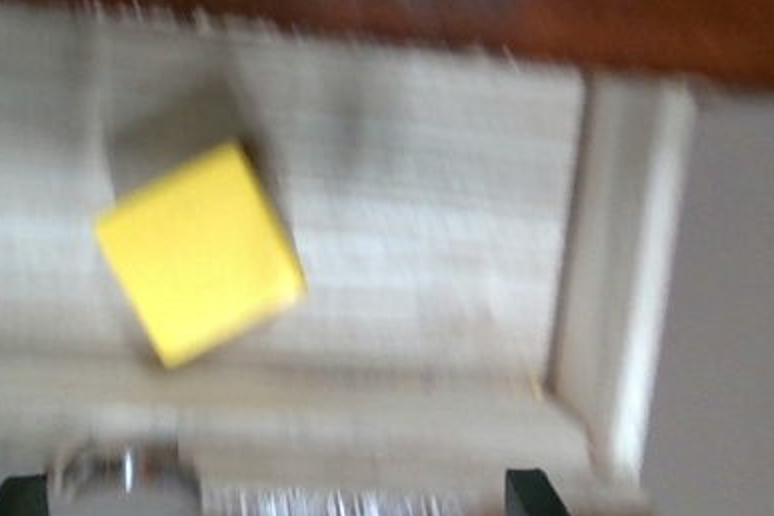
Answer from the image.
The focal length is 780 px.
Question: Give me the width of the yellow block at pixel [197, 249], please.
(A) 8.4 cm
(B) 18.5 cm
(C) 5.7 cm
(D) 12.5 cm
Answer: C

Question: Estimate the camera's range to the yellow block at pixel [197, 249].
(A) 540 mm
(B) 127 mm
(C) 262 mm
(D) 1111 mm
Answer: C

